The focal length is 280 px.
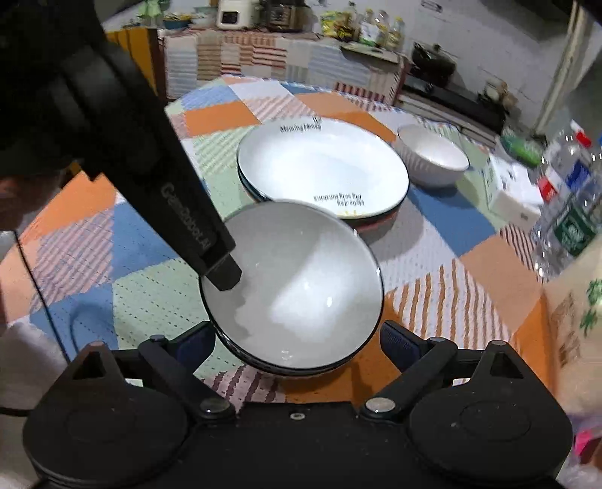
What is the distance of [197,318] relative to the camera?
0.748ft

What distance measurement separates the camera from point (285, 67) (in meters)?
1.17

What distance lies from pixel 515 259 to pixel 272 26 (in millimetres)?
1617

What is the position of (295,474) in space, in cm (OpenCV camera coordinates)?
(0.0, 3.7, 3.9)

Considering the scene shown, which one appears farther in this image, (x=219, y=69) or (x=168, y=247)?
(x=219, y=69)

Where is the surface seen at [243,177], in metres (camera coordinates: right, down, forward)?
(-0.054, -0.084, 0.272)

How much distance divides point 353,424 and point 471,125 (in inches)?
59.42

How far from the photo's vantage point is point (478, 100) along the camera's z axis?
1104 mm

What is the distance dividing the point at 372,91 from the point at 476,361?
1397mm

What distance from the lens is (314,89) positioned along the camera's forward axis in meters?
0.59

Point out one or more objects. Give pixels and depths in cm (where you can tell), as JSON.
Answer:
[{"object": "small ribbed white bowl", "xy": [432, 161]}, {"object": "white tissue box", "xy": [511, 192], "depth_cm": 33.7}]

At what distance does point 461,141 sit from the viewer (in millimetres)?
531

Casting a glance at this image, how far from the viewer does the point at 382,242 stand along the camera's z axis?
30.5cm

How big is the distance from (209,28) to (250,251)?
71.66 inches

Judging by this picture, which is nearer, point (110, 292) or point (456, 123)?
point (110, 292)

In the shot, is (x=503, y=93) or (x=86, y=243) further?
(x=503, y=93)

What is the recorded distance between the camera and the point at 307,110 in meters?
0.51

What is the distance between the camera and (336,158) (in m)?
0.36
